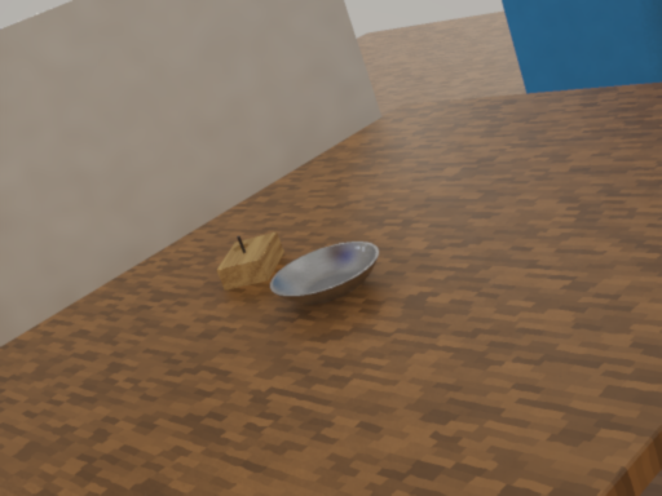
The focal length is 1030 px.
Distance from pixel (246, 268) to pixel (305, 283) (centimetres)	10
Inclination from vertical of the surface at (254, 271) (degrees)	0
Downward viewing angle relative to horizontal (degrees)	20
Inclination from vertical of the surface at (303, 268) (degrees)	40
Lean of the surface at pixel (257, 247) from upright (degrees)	89
